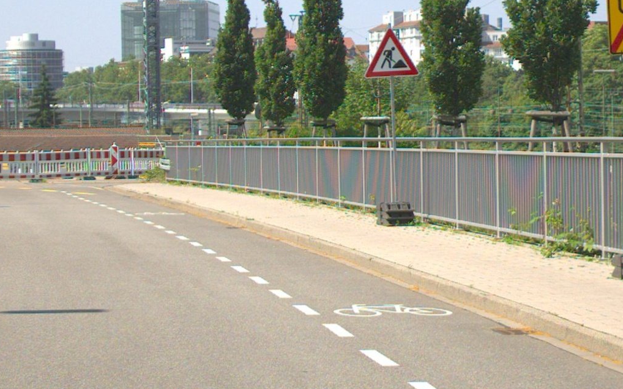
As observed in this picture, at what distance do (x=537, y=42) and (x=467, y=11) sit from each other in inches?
273

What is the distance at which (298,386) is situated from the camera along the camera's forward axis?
496 inches

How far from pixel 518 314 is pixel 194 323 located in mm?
2725

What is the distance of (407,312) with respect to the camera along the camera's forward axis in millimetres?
17913

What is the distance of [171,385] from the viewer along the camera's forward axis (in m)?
12.8

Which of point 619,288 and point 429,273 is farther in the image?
point 429,273

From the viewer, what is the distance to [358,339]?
51.6 feet

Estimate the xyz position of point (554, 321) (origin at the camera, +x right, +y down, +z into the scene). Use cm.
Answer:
(189, 98, 1629)

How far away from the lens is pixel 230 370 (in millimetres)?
13531

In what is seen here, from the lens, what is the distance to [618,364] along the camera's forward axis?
45.7 ft

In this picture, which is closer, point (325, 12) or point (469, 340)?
point (469, 340)

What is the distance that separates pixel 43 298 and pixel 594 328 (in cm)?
617

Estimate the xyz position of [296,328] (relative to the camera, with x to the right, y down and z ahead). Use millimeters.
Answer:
(-119, 1042, 16379)

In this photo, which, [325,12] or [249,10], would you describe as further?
[249,10]

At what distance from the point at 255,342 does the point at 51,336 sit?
5.18 ft

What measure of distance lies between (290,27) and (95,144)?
17.3m

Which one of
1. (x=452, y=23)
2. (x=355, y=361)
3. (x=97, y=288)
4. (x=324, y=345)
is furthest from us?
(x=452, y=23)

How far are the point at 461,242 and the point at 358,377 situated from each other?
13.0 metres

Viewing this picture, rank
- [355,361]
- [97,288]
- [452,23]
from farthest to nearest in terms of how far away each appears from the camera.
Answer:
[452,23] → [97,288] → [355,361]

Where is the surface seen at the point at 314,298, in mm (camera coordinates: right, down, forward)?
(29, 964, 19531)

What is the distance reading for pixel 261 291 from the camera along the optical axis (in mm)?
20492

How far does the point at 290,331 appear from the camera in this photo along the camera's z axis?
16211mm

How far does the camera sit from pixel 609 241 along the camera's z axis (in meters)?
22.8
